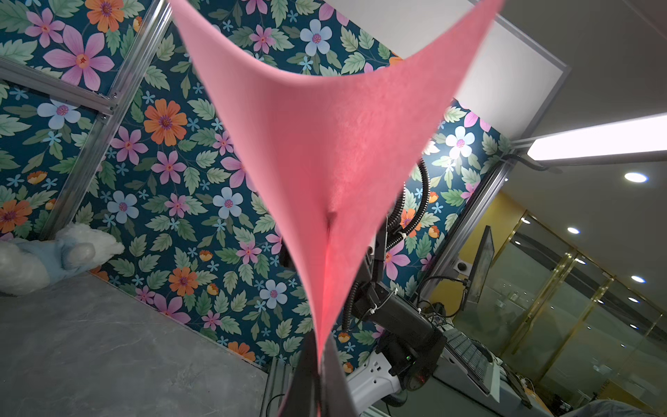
depth of pixel (499,107) = 67.2 centimetres.
extra depth of pixel (262,336) over pixel (89,327) = 23.9 centimetres.
real distance pixel (89,327) to pixel (550,98) = 131.0 centimetres.
pixel (527,42) depth estimate = 65.4 centimetres.
